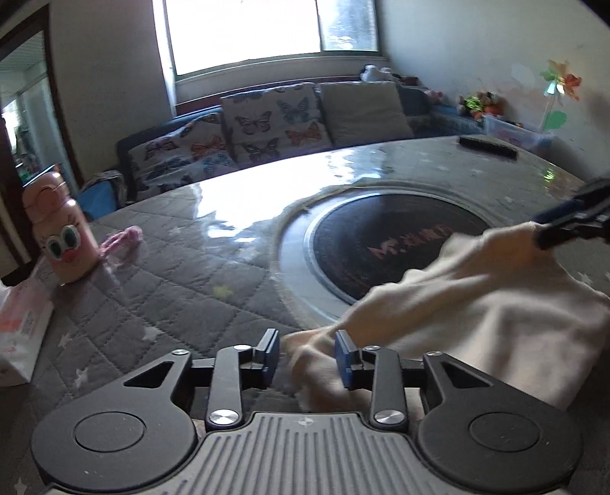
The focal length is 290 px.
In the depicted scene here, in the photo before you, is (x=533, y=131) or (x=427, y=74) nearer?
(x=533, y=131)

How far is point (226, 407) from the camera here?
6.4 centimetres

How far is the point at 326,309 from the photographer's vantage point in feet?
0.777

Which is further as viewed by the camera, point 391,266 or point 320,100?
point 320,100

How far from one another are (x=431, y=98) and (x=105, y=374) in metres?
2.545

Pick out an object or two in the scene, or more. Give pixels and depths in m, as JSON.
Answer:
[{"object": "black remote", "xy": [488, 146], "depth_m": 0.554}, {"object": "cream cloth", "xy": [476, 297], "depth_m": 0.175}, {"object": "grey quilted table", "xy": [171, 289], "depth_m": 0.271}, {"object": "black round plate", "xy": [381, 243], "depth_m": 0.301}]

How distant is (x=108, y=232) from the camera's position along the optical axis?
1.336ft

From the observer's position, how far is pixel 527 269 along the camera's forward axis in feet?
0.596

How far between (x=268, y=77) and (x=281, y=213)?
239.0cm

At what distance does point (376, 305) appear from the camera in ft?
0.577

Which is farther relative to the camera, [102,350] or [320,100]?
[320,100]

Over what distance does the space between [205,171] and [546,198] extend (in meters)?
1.521

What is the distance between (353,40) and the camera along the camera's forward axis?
219.1 centimetres

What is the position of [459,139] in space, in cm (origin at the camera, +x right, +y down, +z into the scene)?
(38.5, -32.4, 59.1)

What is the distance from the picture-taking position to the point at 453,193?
38.1 cm

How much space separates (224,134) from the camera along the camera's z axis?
5.157 ft

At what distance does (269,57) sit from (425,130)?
61.53 inches

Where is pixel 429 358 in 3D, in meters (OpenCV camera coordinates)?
(0.041, 0.031, 0.087)
